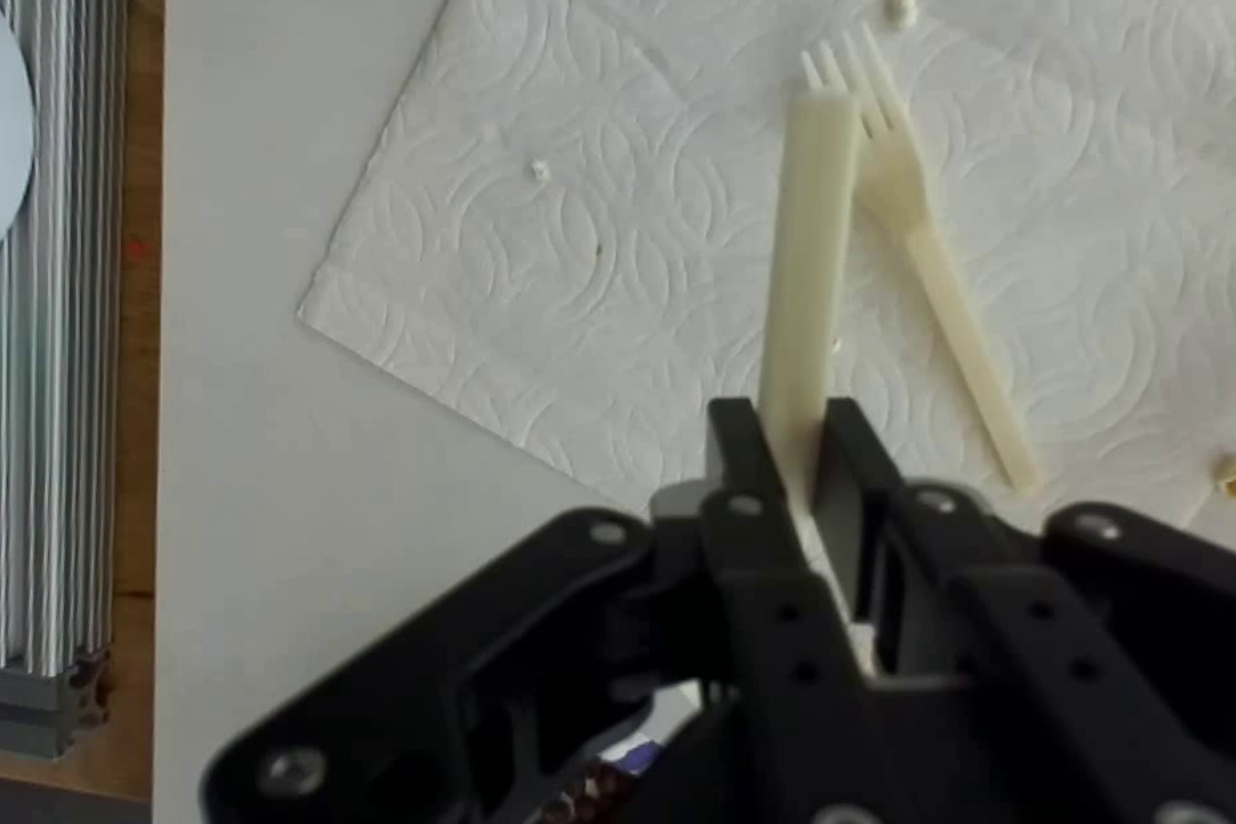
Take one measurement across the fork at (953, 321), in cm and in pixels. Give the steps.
Physical size ~ 14.3 cm
Opposite edges: (842, 61), (1026, 491)
Size in the image = sqrt((1026 - 842)**2 + (491 - 61)**2) = 468 px
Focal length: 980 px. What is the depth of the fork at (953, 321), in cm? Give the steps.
Distance = focal length * physical size / size in the image = 980 * 14.3 / 468 = 29.9 cm
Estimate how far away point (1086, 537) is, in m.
0.119
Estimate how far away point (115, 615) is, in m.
0.430
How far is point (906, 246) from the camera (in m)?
0.296
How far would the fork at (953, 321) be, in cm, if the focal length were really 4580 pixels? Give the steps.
Distance = focal length * physical size / size in the image = 4580 * 14.3 / 468 = 139.9 cm
